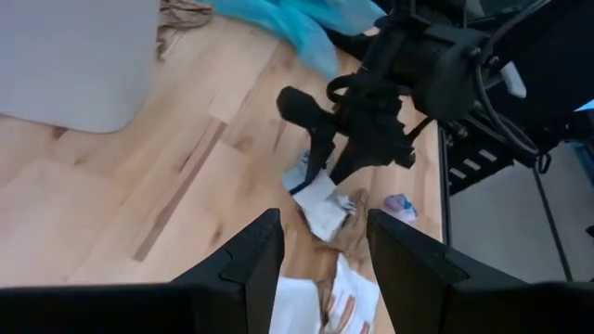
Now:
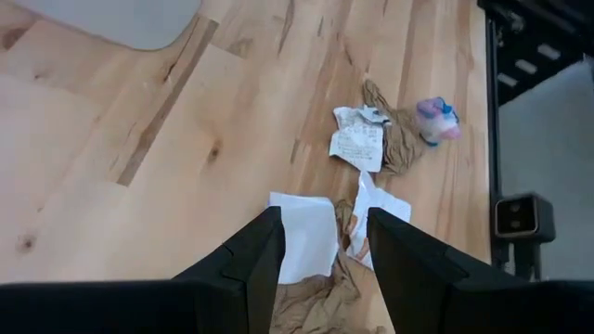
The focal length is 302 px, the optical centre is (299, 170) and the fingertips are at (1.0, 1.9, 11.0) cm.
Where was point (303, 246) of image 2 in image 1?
[289, 324]
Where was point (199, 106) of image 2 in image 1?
[207, 193]
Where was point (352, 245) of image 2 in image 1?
[330, 321]
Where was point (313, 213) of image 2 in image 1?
[298, 295]
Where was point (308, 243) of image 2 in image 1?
[293, 325]
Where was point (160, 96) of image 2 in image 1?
[176, 182]
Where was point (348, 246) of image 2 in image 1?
[327, 322]
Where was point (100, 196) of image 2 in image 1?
[118, 270]
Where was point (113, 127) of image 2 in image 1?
[135, 209]
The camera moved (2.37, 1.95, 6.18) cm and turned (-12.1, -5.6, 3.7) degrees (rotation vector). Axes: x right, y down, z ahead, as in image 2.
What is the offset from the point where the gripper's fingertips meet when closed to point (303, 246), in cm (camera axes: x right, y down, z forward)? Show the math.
Same point in image 1: (289, 324)
Lens distortion: small
Without the rotation = (289, 324) rotated by (12.1, 5.6, -3.7) degrees = (326, 250)
Shift in x = 326 - 303 = 23 px
Pixels from centre = 326 - 299 = 27 px
Depth = (focal length · move right - pixels from centre · move ahead) / shift = (302 · 2.37 - 27 · 6.18) / 23 = (715.74 - 166.86) / 23 = 548.88 / 23 = 23.9 cm
Right of the camera = (x - centre x) · depth / focal length = (303 - 299) · 23.9 / 302 = 0.3 cm
Down from the camera = (y - centre y) · depth / focal length = (246 - 170) · 23.9 / 302 = 6.0 cm
Offset = (right, down, depth) - fingertips = (0.3, 6.0, 23.9) - (1.0, 1.9, 11.0) = (-0.7, 4.1, 12.9) cm
Would closing now pinch that exact spot? no
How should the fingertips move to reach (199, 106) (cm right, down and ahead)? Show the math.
Same point in image 1: (207, 193)
Lens distortion: small
Without the rotation = (207, 193) rotated by (12.1, 5.6, -3.7) degrees = (238, 134)
Shift in x = 238 - 199 = 39 px
Pixels from centre = 238 - 299 = -61 px
Depth = (focal length · move right - pixels from centre · move ahead) / shift = (302 · 2.37 - (-61) · 6.18) / 39 = (715.74 - (-376.98)) / 39 = 1092.72 / 39 = 28.0 cm
Right of the camera ≈ -9.4 cm
Down from the camera ≈ -5.9 cm
Offset = (right, down, depth) - fingertips = (-9.4, -5.9, 28.0) - (1.0, 1.9, 11.0) = (-10.4, -7.8, 17.0) cm
Would closing now pinch that exact spot? no
